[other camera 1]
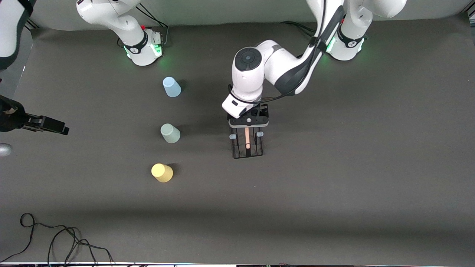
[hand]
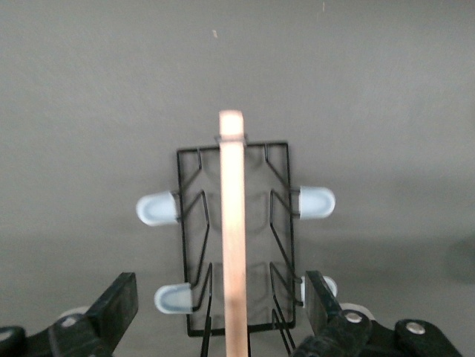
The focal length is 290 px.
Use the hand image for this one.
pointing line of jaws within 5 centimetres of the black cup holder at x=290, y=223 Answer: nope
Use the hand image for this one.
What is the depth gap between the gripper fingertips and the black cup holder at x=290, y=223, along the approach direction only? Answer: 18.5 centimetres
